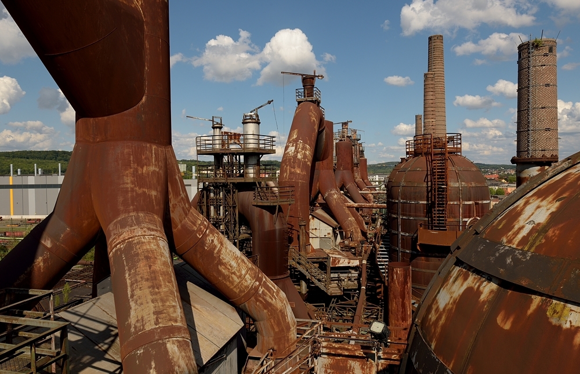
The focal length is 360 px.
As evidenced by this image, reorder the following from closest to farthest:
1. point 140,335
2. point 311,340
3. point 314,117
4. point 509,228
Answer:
point 509,228 → point 140,335 → point 311,340 → point 314,117

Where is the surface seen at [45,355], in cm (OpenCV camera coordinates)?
(-412, 285, 613)

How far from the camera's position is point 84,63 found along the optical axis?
23.9 feet

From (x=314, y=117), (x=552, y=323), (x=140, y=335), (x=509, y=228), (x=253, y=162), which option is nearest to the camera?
(x=552, y=323)

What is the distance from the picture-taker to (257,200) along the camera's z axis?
48.0 feet

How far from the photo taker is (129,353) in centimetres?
622

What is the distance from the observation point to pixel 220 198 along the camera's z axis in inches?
627

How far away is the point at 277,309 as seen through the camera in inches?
409

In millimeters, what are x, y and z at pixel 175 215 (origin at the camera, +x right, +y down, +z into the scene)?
(-2829, 716, 8977)

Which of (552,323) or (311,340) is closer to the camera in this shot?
(552,323)

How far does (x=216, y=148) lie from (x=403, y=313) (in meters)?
10.1

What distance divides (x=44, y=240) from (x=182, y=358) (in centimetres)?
470

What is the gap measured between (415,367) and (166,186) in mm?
6761

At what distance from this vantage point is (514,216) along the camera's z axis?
3986mm

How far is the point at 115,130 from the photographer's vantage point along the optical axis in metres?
8.09

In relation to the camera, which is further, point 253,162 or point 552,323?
point 253,162

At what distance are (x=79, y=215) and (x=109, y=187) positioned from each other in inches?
50.4

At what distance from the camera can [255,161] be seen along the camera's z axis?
15.8m

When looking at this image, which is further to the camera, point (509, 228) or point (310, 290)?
point (310, 290)

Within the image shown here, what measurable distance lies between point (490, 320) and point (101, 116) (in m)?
8.18

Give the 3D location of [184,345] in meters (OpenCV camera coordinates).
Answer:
(-1.85, 2.77, 6.36)

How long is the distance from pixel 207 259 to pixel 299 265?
10584mm

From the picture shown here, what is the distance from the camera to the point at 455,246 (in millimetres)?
4625
